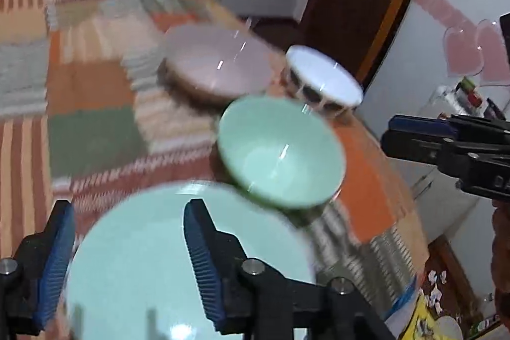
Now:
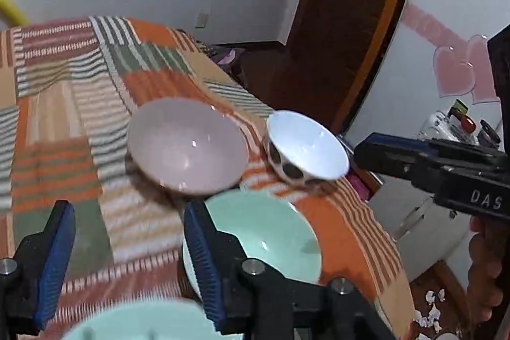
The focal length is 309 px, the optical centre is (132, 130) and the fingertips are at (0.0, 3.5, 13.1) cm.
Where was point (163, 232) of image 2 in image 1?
[196, 131]
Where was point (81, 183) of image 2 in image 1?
[115, 93]
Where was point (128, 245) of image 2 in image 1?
[163, 140]
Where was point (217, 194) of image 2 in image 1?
[243, 97]
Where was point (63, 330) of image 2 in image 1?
[98, 217]
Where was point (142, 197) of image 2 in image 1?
[175, 102]
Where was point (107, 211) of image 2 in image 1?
[141, 114]
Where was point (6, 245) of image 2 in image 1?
[39, 145]
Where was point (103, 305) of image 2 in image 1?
[139, 193]
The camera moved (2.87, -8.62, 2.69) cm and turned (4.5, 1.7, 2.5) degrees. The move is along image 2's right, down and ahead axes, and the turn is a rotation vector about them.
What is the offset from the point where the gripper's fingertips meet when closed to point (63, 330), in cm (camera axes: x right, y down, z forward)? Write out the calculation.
In image 1: (98, 217)
Lens distortion: too large to triangulate
Estimated depth ≈ 24.2 cm
Right of the camera ≈ -6.5 cm
Down from the camera ≈ 19.0 cm
Offset = (right, down, depth) − fingertips = (-6.5, 19.0, 24.2) − (0.0, 3.5, 13.1) = (-6.5, 15.5, 11.1) cm
Between the fingers? no
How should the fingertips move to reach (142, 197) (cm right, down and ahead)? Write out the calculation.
In image 1: (175, 102)
Lens distortion: small
With the camera's turn undone = (175, 102) rotated by (-4.5, -1.7, -2.5) degrees = (165, 125)
Shift in y = 125 − 197 = -72 px
Pixels from centre = 125 − 130 = -5 px
Depth = (focal length × move down − pixels from centre × move ahead) ÷ shift = (309 × (-8.62) − (-5) × 2.69) ÷ (-72) = (-2663.58 − (-13.45)) ÷ (-72) = -2650.13 ÷ (-72) = 36.8 cm
Right of the camera ≈ 1.2 cm
Down from the camera ≈ 8.2 cm
Offset = (right, down, depth) − fingertips = (1.2, 8.2, 36.8) − (0.0, 3.5, 13.1) = (1.2, 4.7, 23.7) cm
Between the fingers? no
